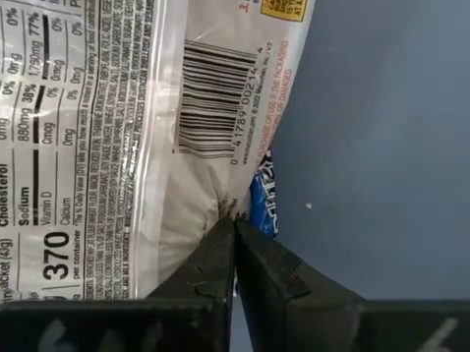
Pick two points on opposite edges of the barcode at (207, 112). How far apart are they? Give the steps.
True span ≈ 3.2 cm
Endpoints: (198, 157), (221, 48)
Span in pixels = √((221 − 198)² + (157 − 48)²) = 111 px
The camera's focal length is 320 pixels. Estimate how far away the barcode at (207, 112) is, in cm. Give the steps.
Depth = focal length × true span ÷ span in pixels = 320 × 3.2 ÷ 111 = 9.2 cm
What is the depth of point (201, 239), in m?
0.098
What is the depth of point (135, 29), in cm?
8.2
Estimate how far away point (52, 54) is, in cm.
8.2
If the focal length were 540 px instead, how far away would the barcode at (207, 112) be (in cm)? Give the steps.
Depth = focal length × true span ÷ span in pixels = 540 × 3.2 ÷ 111 = 15.6 cm
